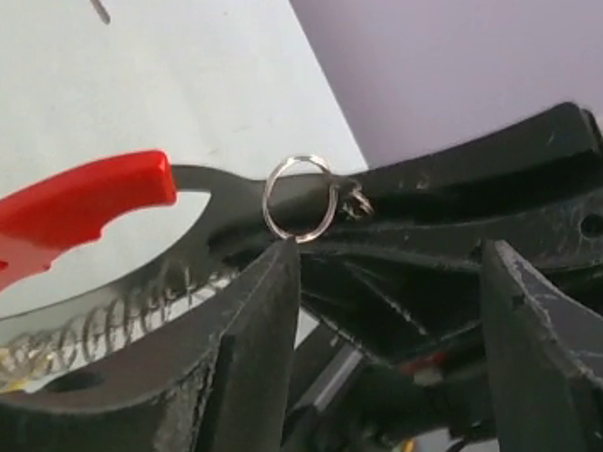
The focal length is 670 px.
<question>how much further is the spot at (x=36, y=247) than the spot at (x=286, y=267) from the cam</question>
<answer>approx. 1.8 inches</answer>
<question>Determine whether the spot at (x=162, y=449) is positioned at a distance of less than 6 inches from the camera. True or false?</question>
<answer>true</answer>
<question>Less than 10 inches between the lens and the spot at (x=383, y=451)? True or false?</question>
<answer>false</answer>
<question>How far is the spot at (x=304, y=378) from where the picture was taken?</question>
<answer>approx. 21.4 inches</answer>
